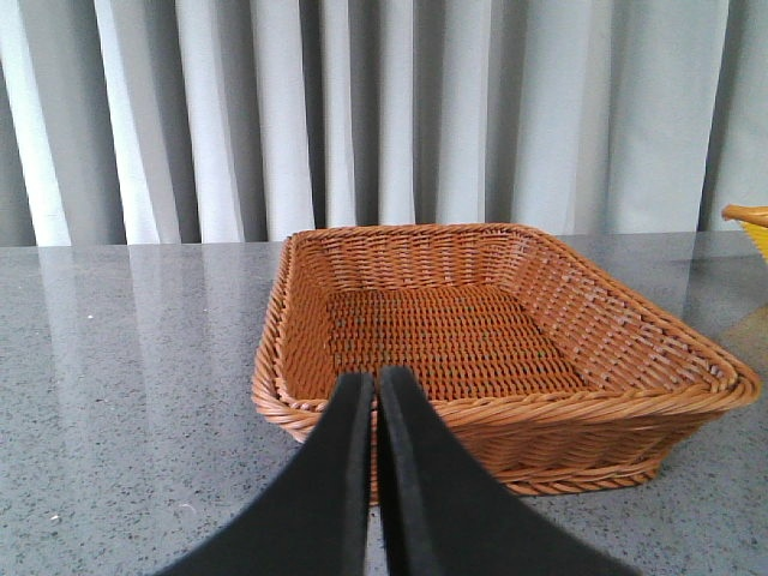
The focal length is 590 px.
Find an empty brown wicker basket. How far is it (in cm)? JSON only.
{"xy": [480, 414], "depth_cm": 24.9}
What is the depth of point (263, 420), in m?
0.363
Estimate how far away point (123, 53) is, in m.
0.670
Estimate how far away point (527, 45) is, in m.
0.699
